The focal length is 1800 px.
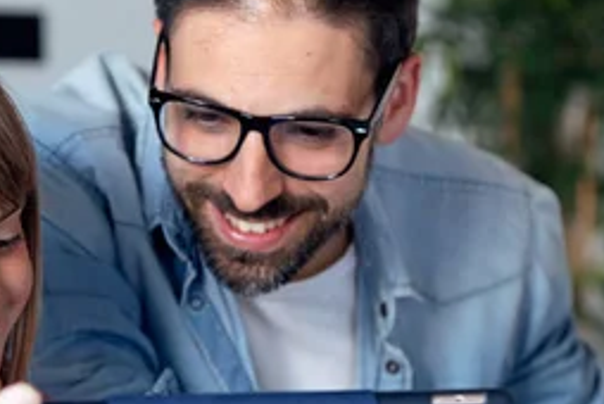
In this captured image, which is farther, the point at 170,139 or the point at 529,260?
the point at 529,260

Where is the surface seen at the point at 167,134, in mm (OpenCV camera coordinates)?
(-114, -58, 1529)

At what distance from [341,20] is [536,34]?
1.84 metres

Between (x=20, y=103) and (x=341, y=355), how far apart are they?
0.38 m

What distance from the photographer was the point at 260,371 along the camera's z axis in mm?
1667

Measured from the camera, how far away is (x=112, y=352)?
1.51m

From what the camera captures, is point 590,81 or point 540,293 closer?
point 540,293

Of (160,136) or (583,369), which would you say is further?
(583,369)

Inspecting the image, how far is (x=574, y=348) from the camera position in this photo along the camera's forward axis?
1848 mm

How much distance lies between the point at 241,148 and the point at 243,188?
34mm

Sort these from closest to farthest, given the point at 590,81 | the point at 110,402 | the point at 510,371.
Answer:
the point at 110,402 < the point at 510,371 < the point at 590,81

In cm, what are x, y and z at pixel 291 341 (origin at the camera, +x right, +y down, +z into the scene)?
(-1, 13, 169)

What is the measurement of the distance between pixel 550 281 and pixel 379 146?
8.8 inches

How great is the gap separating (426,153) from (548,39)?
1.54 m

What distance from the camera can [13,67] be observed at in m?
2.88

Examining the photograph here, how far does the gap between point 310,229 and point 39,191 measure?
11.1 inches

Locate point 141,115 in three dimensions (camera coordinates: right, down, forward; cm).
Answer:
(-15, -8, 170)

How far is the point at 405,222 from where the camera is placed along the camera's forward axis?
69.2 inches

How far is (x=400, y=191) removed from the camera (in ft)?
5.83

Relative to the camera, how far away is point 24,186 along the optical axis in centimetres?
126

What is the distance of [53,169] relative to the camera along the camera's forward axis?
1578mm

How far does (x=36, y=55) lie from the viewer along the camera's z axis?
291 cm

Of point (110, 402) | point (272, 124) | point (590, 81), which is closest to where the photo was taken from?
point (110, 402)
